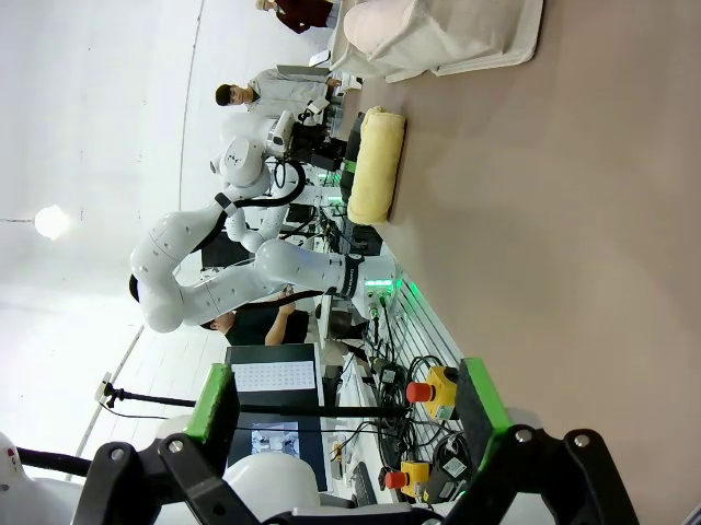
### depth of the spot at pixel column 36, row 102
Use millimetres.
It's about 3427 millimetres away.

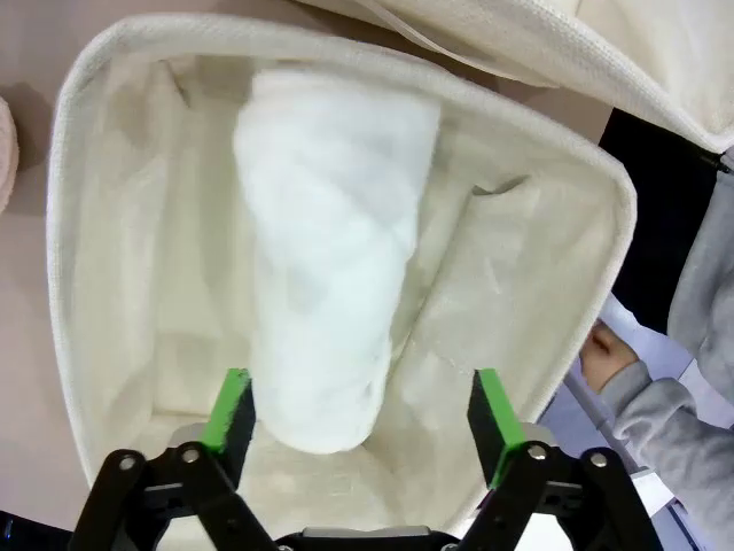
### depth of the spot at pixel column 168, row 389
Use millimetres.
It's about 275 millimetres away.

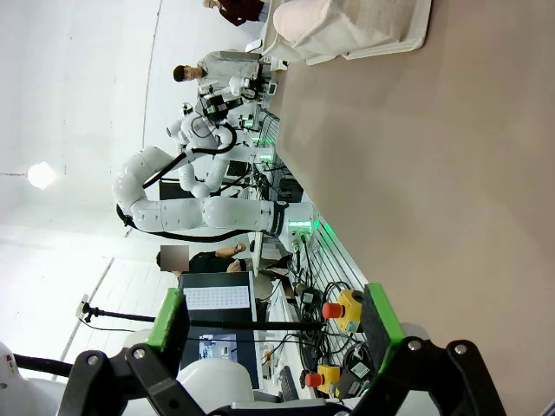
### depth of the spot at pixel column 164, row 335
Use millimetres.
It's about 104 millimetres away.

